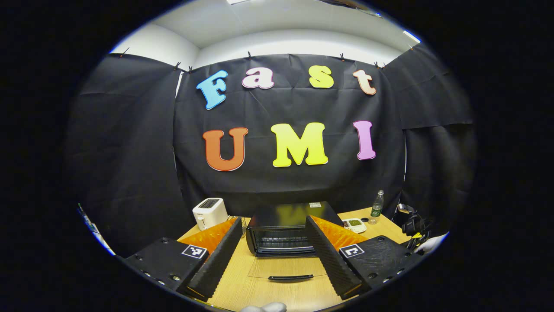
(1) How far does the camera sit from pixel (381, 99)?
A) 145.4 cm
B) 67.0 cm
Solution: B
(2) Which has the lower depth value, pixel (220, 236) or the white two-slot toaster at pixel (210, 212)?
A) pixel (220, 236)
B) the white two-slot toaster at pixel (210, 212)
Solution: A
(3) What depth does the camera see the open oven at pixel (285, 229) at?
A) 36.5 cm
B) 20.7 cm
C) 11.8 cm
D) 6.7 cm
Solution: A
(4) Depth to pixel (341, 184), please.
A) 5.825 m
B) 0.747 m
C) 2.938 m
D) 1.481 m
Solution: B
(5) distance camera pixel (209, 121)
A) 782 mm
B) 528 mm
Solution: A
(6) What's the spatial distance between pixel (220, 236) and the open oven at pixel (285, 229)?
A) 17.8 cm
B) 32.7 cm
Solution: B
